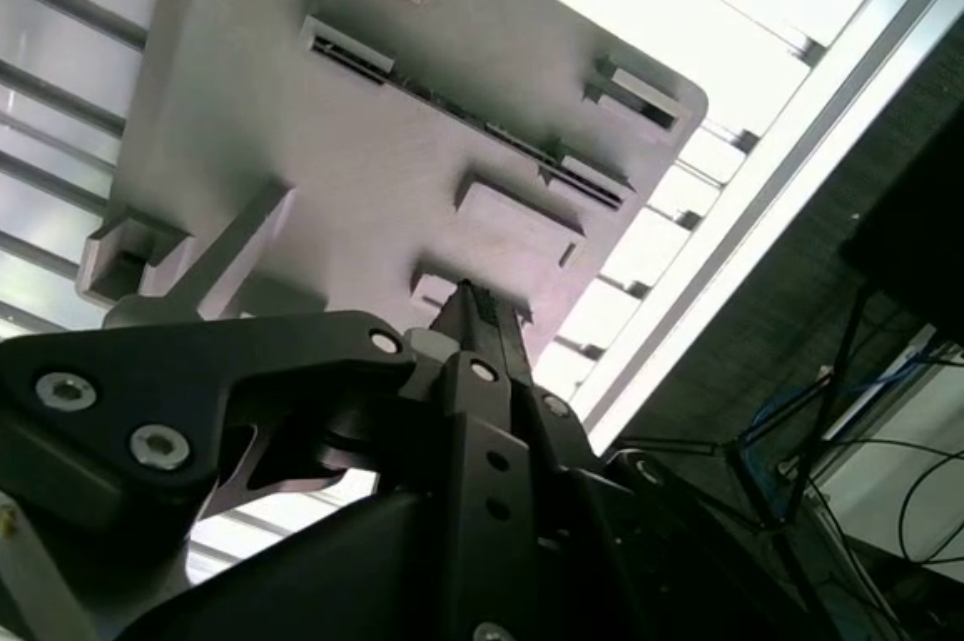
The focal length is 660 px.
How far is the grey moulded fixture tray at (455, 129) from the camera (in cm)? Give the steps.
Actual size ≈ 22.7 cm
Opposite edges: (133, 107), (657, 182)
Size in the image = √((657 − 133)² + (182 − 107)²) = 529 px
Distance = focal length × actual size / size in the image = 660 × 22.7 / 529 = 28.3 cm
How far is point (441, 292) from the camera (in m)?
0.308
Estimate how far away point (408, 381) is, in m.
0.119
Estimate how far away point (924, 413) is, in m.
1.145
